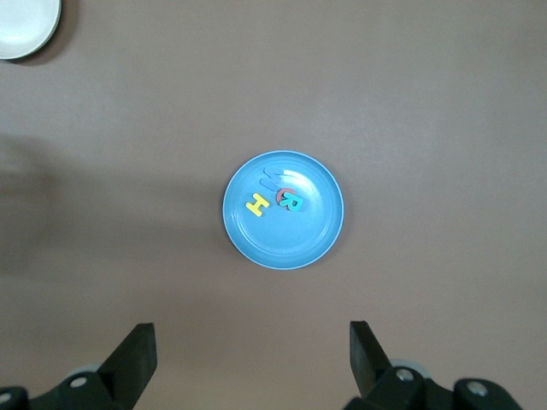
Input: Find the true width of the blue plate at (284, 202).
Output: Roughly 196 mm.
